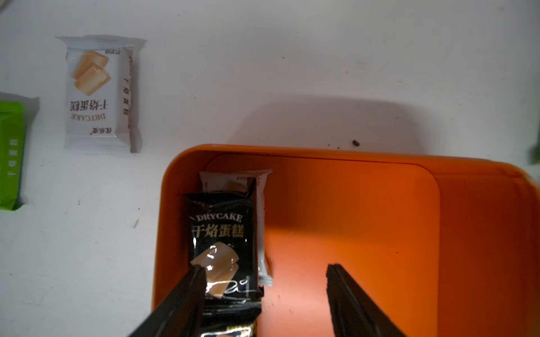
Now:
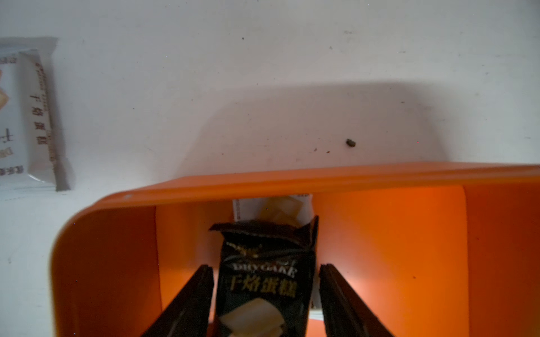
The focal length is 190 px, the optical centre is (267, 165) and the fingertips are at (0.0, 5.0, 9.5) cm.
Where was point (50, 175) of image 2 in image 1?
[127, 139]
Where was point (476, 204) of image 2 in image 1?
[446, 195]
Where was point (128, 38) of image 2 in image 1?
[198, 47]
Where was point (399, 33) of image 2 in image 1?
[398, 68]
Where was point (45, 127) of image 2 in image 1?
[128, 103]
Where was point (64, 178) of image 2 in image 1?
[134, 143]
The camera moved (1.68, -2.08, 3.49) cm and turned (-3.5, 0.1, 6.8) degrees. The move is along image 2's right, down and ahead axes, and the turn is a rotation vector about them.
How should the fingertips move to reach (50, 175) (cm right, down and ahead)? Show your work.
In image 1: (127, 139)
Lens distortion: small
With the camera's turn undone = (127, 139) rotated by (3.5, -0.1, -6.8) degrees = (123, 144)
Parallax in x = 123 - 50 = 73 px
Pixels from centre = 123 - 267 = -144 px
Depth = (focal length * move right - pixels from centre * move ahead) / parallax = (190 * 1.68 - (-144) * 3.49) / 73 = (319.2 - (-502.56)) / 73 = 821.76 / 73 = 11.3 cm
Right of the camera = (x - centre x) * depth / focal length = (50 - 267) * 11.3 / 190 = -12.9 cm
Down from the camera = (y - centre y) * depth / focal length = (175 - 165) * 11.3 / 190 = 0.6 cm
From the fingertips = (right, down, depth) - fingertips = (-12.9, 0.6, 11.3) - (0.0, 5.0, 9.5) = (-12.9, -4.4, 1.8) cm
Between the fingers? no
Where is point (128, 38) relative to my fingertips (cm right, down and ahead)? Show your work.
In image 1: (198, 47)
Lens distortion: small
With the camera's turn undone = (198, 47) rotated by (3.5, -0.1, -6.8) degrees = (180, 40)
Parallax in x = 180 - 128 = 52 px
Pixels from centre = 180 - 267 = -87 px
Depth = (focal length * move right - pixels from centre * move ahead) / parallax = (190 * 1.68 - (-87) * 3.49) / 52 = (319.2 - (-303.63)) / 52 = 622.83 / 52 = 12.0 cm
Right of the camera: about -8.8 cm
Down from the camera: about -7.5 cm
From the fingertips = (right, down, depth) - fingertips = (-8.8, -7.5, 12.0) - (0.0, 5.0, 9.5) = (-8.8, -12.5, 2.5) cm
Between the fingers? no
